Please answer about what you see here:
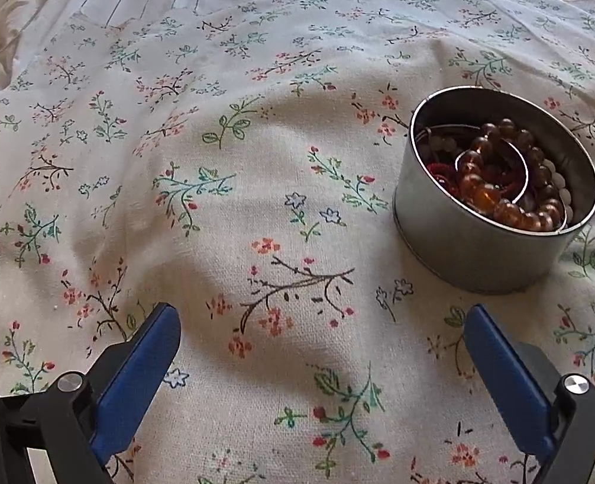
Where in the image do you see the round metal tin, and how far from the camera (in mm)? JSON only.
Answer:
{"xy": [495, 199], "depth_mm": 134}

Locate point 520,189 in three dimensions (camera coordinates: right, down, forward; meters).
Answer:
(0.101, -0.022, 0.142)

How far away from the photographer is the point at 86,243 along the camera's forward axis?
202 millimetres

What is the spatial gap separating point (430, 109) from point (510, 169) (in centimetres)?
5.0

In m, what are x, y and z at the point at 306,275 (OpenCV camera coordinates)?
(0.003, 0.014, 0.146)

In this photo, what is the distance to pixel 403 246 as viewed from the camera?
0.167 meters

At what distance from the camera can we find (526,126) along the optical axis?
167 mm

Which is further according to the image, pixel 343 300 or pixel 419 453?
pixel 343 300

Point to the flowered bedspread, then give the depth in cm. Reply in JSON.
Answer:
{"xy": [216, 234], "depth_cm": 15.6}

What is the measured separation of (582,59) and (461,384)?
0.289m

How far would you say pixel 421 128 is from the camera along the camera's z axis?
0.167 m

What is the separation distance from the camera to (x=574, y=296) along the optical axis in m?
0.137

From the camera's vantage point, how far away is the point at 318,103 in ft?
0.683

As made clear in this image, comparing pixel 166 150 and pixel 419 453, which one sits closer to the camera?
pixel 419 453

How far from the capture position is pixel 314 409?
118mm

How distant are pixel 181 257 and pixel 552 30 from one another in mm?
388

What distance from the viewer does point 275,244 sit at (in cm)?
15.4

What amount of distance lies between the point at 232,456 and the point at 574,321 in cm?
15.4

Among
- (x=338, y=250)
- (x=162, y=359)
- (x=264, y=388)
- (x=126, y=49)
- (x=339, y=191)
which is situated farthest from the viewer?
(x=126, y=49)
